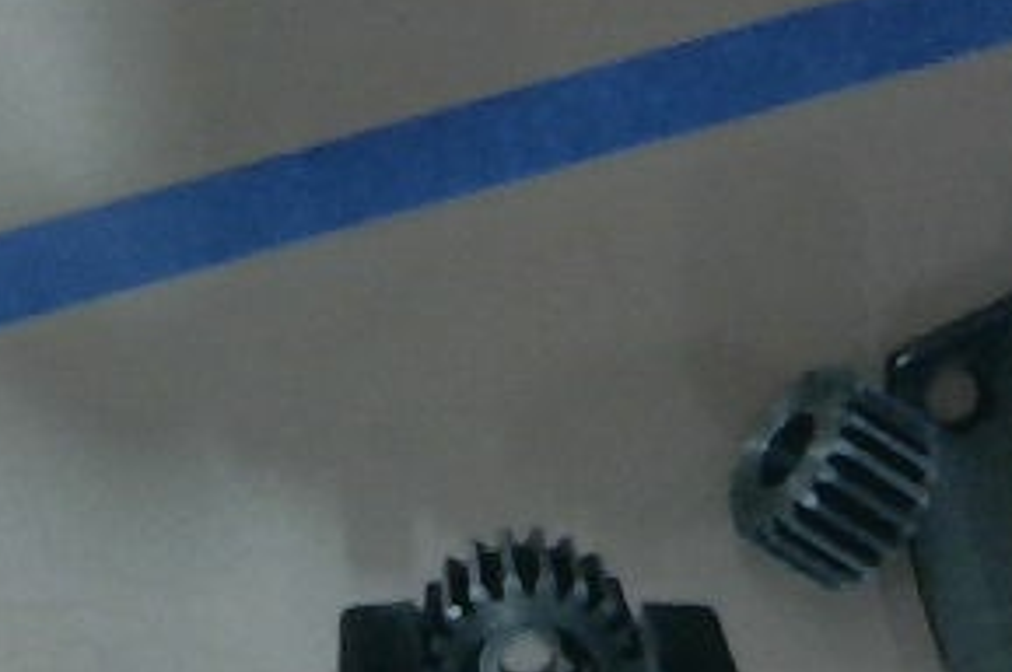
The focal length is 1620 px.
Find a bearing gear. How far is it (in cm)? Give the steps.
Position in the image: (527, 624)
Opposite edges: (425, 654), (639, 654)
Span in the image = 639 − 425 = 214 px
Physical span ≈ 1.9 cm
Distance = focal length × physical span ÷ span in the image = 1620 × 1.9 ÷ 214 = 14.4 cm
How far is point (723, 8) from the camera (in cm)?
17.6
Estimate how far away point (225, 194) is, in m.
0.175
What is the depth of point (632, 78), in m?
0.176
